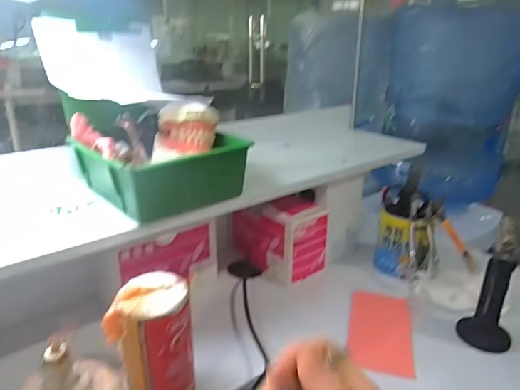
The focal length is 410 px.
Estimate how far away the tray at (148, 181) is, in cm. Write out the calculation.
Opposite edges: (63, 113), (244, 174)
True size ≈ 22.6 cm
Size in pixels = sqrt((244 - 63)^2 + (174 - 113)^2) = 191 px
Depth = focal length * true size / size in pixels = 410 * 22.6 / 191 = 48.5 cm
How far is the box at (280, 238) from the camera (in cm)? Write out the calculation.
Opposite edges: (233, 238), (327, 238)
True size ≈ 14.7 cm
Size in pixels = 327 - 233 = 94 px
Depth = focal length * true size / size in pixels = 410 * 14.7 / 94 = 64.1 cm
